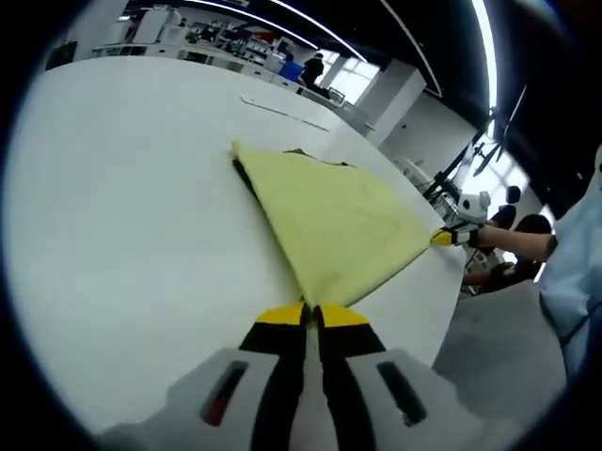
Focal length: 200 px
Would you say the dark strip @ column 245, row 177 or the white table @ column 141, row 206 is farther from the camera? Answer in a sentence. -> Comparing the dark strip @ column 245, row 177 with the white table @ column 141, row 206, the object at greater depth is the dark strip.
